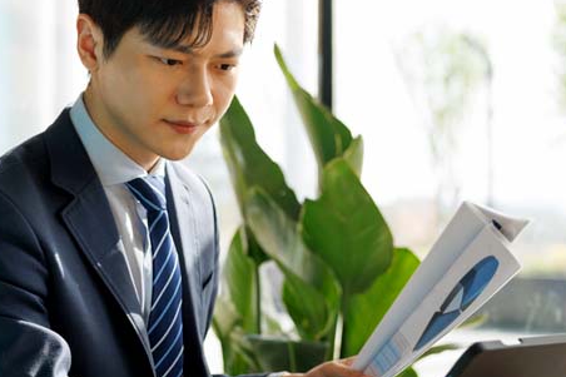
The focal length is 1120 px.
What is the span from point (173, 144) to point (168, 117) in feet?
0.14

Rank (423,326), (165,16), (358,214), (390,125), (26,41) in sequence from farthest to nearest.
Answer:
(390,125)
(26,41)
(358,214)
(165,16)
(423,326)

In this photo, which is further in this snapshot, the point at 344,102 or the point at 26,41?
the point at 344,102

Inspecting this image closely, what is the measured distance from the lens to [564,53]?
11.0 feet

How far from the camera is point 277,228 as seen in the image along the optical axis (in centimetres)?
275

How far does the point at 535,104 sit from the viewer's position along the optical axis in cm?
343

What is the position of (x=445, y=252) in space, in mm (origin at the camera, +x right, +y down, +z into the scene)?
(179, 71, 1237)

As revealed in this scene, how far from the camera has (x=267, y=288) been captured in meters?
3.66

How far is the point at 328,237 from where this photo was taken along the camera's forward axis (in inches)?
100

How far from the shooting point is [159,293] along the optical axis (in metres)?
1.66

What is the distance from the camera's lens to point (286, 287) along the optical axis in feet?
9.48

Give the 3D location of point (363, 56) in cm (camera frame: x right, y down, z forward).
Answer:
(28, -46, 391)

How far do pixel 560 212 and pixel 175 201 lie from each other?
186 centimetres

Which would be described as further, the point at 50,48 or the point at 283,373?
the point at 50,48

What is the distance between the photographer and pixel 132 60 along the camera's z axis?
60.9 inches

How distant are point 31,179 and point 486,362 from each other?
73 centimetres

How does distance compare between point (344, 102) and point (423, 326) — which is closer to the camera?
point (423, 326)

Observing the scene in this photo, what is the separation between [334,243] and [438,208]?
1.25m

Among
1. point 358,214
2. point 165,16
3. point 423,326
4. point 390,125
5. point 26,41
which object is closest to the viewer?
point 423,326

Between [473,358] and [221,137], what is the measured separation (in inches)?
72.0

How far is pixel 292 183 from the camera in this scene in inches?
160

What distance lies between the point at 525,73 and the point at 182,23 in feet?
7.02

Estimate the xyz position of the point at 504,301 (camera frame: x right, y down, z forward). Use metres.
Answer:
(0.68, 0.35, 3.44)
